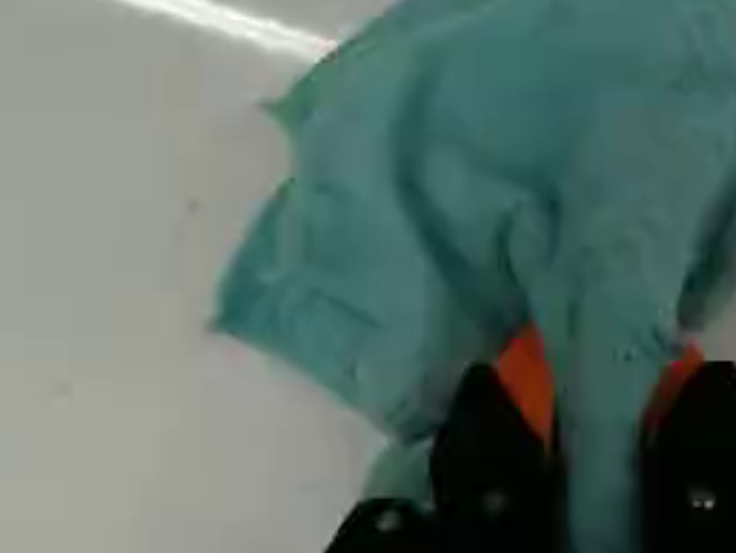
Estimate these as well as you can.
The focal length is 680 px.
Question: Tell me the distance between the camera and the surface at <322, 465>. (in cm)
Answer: 22.0

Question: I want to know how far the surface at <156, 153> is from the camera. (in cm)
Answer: 25.9

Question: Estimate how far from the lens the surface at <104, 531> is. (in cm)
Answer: 23.6

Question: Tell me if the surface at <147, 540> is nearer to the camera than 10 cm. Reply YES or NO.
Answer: NO.

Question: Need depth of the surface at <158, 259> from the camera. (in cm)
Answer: 25.0

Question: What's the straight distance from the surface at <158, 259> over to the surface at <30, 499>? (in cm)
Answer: 7.8

